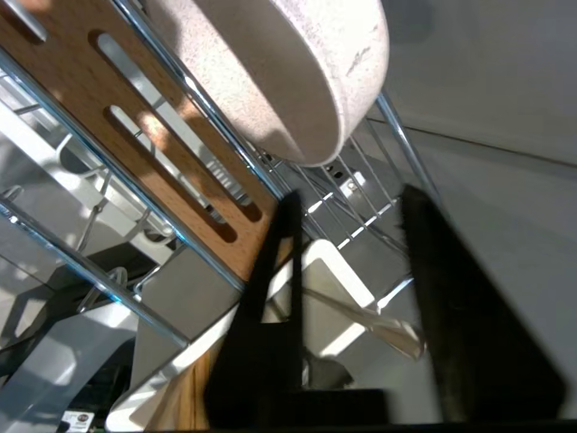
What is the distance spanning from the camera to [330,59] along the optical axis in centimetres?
14.0

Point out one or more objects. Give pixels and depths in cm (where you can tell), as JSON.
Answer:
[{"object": "white bowl", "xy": [277, 73]}, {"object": "silver spoon", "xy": [388, 327], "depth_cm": 22.0}, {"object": "wooden strip", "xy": [139, 128]}]

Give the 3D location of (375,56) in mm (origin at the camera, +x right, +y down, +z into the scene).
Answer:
(35, -65, 157)

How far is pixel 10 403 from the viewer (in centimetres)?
55.1

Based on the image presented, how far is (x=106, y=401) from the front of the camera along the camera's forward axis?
613 mm

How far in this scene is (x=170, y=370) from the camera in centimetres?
22.8

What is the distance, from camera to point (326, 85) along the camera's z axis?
0.146 metres

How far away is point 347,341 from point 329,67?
0.179m

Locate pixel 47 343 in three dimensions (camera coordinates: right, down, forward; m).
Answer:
(-0.316, 0.168, 0.540)

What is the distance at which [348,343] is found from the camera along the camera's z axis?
0.254 meters

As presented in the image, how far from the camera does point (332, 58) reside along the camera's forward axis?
14.1 centimetres

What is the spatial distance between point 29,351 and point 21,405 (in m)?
0.078

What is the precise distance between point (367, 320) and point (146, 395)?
133 mm

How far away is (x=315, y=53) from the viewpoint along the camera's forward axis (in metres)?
0.139
